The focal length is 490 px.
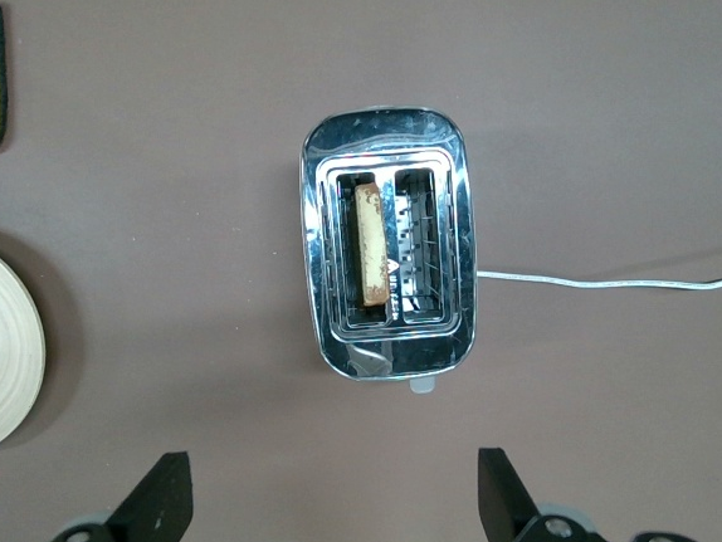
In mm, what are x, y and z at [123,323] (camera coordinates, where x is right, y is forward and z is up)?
(-311, 639, -70)

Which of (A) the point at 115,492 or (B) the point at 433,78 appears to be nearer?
(B) the point at 433,78

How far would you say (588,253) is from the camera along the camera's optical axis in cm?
61.8

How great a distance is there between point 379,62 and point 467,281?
0.319 metres

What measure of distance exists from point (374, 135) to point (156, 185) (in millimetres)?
331

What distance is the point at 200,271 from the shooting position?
0.631 meters

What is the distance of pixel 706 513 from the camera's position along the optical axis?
64.7cm

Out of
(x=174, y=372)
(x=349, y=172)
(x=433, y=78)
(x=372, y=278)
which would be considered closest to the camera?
(x=372, y=278)

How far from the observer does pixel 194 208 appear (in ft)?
2.047

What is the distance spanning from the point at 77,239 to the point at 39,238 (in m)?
0.050

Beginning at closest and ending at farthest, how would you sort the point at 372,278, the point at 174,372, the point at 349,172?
the point at 372,278, the point at 349,172, the point at 174,372

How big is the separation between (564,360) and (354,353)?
33.1 cm

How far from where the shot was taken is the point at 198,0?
1.974 ft

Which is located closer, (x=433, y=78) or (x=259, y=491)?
(x=433, y=78)

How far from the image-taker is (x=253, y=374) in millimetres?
641

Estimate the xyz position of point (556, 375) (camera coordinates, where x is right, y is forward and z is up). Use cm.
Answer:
(25.8, 63.3, -13.8)

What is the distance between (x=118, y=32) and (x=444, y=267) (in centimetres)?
50.2

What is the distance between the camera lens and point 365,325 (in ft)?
1.487

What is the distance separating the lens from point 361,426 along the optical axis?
0.645 metres

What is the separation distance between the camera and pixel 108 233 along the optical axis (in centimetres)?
62.9

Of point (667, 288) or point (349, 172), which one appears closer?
point (349, 172)

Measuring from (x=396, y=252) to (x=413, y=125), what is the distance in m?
0.114

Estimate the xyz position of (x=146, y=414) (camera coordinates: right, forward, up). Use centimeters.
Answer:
(-28.7, 64.9, -19.2)
